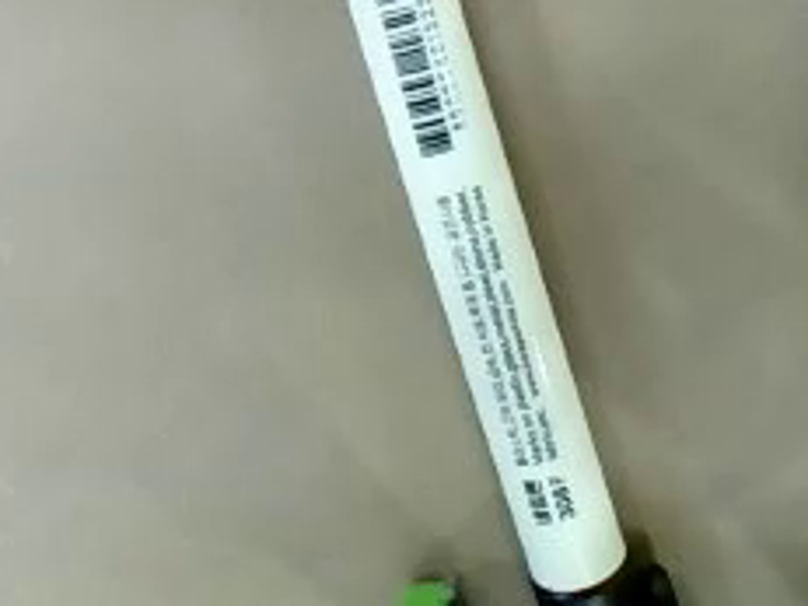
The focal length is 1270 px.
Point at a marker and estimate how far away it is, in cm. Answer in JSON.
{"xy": [610, 600], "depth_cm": 14.1}
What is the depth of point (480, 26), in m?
0.123
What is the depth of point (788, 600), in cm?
15.1
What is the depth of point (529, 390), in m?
0.133
